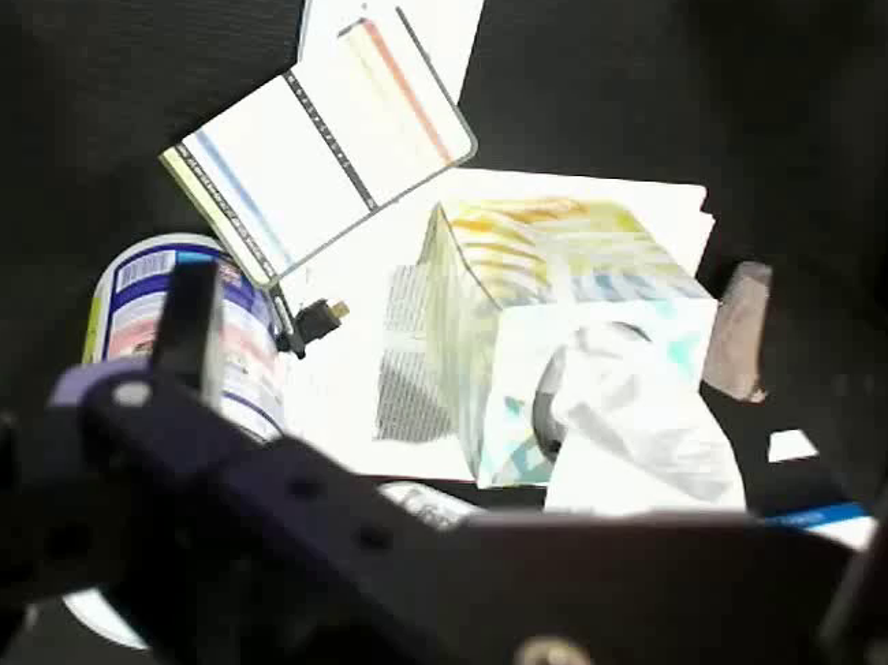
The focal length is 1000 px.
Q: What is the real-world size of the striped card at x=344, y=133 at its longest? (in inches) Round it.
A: 6in.
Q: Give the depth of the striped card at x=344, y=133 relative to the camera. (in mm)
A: 555mm.
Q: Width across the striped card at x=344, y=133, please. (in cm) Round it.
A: 10cm.
